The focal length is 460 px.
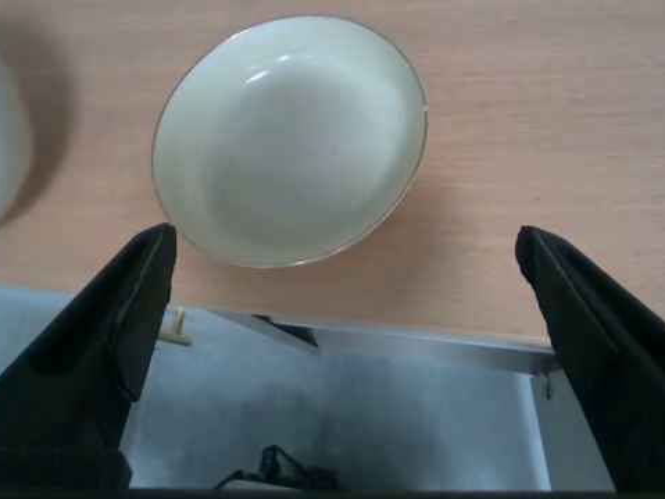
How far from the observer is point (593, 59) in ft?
0.827

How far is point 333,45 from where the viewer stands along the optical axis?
262mm

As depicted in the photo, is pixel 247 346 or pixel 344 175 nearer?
pixel 344 175

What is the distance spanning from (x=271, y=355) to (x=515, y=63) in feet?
2.843

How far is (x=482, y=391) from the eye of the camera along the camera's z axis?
912 millimetres

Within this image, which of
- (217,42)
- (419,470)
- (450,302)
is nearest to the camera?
(450,302)

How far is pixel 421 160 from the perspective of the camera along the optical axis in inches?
9.62

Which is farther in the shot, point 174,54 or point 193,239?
point 174,54

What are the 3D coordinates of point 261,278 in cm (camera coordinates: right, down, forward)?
(-3.7, 1.5, 23.5)

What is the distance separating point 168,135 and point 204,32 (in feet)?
0.350

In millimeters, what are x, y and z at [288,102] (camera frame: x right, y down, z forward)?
(-28, -89, 274)

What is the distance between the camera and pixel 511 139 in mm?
241

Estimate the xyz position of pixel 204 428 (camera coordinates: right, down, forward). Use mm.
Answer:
(-286, 398, 997)

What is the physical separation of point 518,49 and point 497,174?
8.4 centimetres

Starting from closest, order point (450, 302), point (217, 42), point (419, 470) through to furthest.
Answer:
1. point (450, 302)
2. point (217, 42)
3. point (419, 470)

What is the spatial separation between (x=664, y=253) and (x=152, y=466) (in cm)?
107.5

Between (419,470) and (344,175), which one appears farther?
(419,470)

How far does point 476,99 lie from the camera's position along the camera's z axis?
0.254m

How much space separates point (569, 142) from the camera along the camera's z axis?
0.771ft

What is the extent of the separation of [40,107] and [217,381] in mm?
821

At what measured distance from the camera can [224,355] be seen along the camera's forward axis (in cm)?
103.7

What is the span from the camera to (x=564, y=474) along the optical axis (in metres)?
0.593

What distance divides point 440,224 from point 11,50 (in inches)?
13.79
